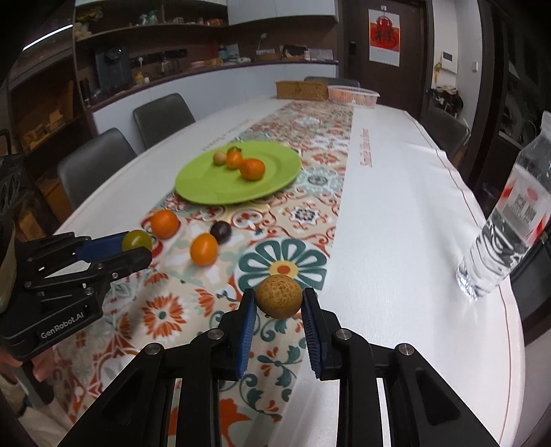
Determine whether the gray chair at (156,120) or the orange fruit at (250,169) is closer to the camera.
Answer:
orange fruit
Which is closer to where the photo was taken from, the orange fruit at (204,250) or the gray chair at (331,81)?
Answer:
orange fruit
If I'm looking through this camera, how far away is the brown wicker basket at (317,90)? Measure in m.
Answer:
0.825
